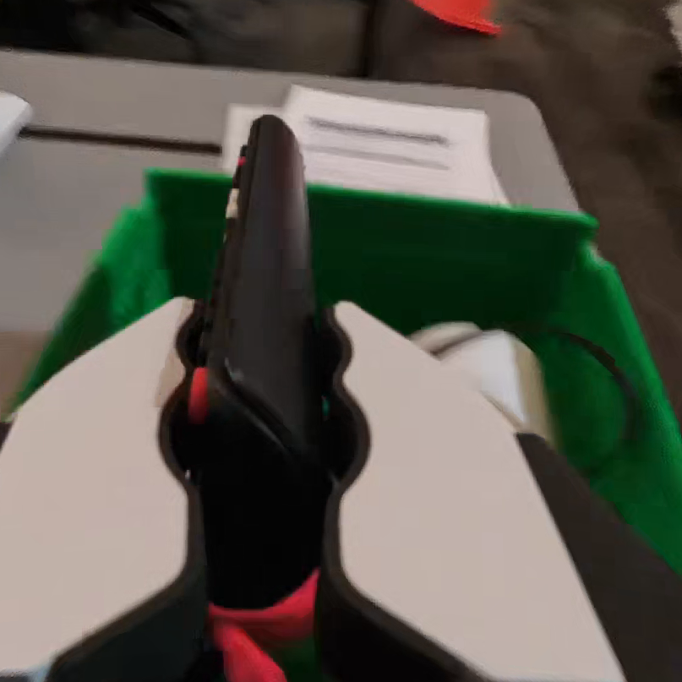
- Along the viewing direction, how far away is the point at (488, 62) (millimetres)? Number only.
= 2740
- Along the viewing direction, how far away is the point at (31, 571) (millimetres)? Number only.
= 70
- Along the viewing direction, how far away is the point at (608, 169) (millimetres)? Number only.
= 2178
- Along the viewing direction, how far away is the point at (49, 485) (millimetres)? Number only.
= 81
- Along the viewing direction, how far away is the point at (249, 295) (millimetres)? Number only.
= 118
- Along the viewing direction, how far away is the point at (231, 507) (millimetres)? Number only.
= 101
